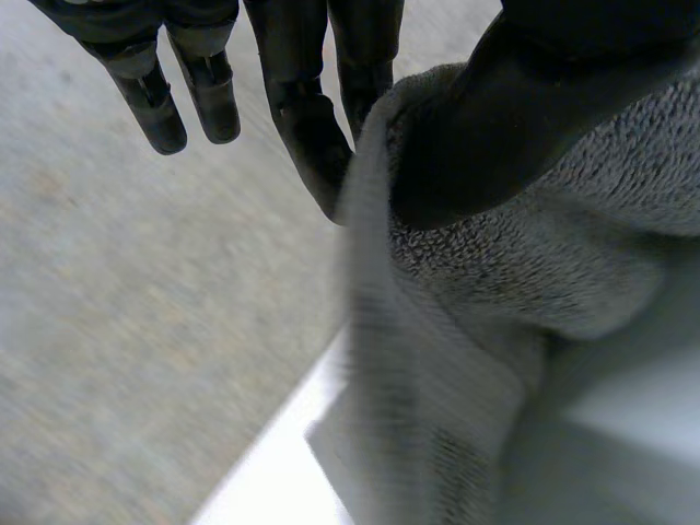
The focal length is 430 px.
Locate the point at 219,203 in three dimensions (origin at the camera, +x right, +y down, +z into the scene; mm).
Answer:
(-178, -84, 579)

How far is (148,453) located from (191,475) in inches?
2.43

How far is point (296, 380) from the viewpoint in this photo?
593 mm

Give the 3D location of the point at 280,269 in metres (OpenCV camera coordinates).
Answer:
(-0.098, 0.005, 0.598)

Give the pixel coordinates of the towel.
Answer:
(492,296)

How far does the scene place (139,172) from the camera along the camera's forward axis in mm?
551

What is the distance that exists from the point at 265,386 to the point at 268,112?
383mm

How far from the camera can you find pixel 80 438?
51.3cm

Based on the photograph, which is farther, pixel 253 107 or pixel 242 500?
pixel 253 107

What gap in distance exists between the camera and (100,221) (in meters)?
0.534

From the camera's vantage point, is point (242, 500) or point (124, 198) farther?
point (124, 198)

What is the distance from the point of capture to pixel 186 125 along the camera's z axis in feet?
1.880

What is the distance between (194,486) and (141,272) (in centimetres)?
28.1

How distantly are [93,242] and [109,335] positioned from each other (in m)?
0.117

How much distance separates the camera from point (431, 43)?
694mm

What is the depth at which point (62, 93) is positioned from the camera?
0.530 metres

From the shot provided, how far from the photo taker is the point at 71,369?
514mm
